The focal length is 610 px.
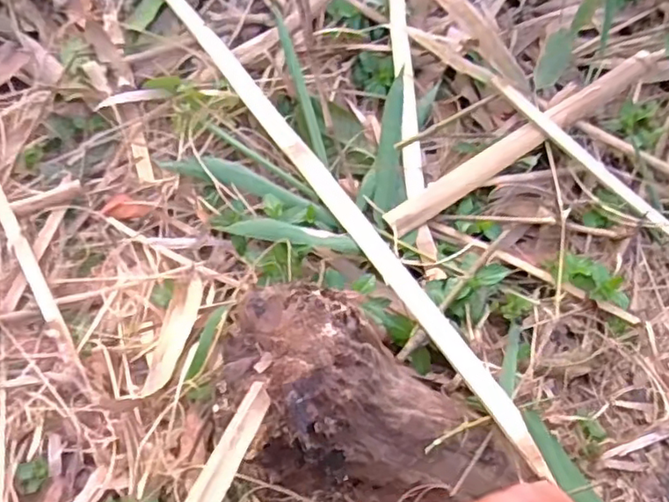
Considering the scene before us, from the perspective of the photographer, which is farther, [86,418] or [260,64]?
[260,64]

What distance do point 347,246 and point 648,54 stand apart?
494mm

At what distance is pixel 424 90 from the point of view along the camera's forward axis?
847 mm

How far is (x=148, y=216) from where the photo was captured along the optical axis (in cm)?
77.1

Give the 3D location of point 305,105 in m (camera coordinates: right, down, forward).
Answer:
(-0.035, -0.179, 0.763)

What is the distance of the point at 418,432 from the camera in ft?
1.689

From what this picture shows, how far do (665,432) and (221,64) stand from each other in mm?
694

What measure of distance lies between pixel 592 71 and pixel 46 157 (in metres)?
0.749

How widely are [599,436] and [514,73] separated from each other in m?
0.456

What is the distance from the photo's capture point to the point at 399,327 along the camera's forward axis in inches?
24.68

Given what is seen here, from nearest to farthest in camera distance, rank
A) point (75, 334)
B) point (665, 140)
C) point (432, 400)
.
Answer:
1. point (432, 400)
2. point (75, 334)
3. point (665, 140)

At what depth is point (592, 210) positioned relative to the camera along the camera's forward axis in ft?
2.356

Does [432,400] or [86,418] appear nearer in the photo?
[432,400]

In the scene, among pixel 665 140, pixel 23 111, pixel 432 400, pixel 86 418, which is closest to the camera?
pixel 432 400

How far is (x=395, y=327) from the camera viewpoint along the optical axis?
625 mm

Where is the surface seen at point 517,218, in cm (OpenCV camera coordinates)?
(21.4, -3.8, 71.2)

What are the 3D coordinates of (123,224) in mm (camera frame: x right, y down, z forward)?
(-258, -32, 762)

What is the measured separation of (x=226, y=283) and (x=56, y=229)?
8.96 inches

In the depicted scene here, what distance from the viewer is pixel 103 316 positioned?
2.294 feet

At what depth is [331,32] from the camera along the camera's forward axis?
86.9cm

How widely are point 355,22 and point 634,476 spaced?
2.225 ft

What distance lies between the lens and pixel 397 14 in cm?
85.2

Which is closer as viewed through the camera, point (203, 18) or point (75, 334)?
point (75, 334)
